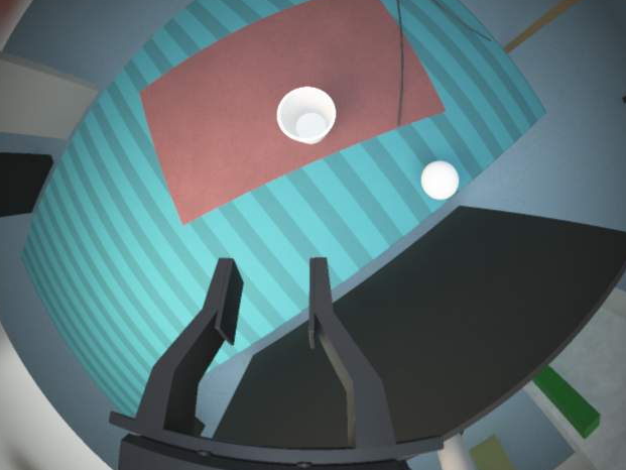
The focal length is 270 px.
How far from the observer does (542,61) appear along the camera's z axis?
0.966m

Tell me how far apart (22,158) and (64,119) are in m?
0.433

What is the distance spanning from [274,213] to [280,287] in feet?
0.399

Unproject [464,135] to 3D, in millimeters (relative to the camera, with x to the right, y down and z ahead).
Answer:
(246, -162, 372)

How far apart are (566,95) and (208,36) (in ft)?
6.337

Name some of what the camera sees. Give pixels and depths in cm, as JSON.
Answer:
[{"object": "cup", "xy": [306, 114], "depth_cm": 38.4}, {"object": "ball", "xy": [440, 180], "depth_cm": 33.6}]

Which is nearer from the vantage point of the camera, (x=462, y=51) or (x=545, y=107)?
(x=462, y=51)

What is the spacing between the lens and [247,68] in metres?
0.382

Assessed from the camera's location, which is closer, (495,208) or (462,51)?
(462,51)

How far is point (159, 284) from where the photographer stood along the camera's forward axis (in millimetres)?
454

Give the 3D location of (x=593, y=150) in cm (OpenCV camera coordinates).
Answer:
(182.6, -55.1, 101.0)

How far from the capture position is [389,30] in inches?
13.88

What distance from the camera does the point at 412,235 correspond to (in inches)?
47.33

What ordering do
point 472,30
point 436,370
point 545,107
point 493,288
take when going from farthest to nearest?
1. point 545,107
2. point 493,288
3. point 436,370
4. point 472,30

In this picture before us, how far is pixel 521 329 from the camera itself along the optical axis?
0.378m

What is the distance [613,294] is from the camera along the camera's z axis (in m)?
0.950

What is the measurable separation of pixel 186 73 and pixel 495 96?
0.550 metres

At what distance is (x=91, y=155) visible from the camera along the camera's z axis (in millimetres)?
428
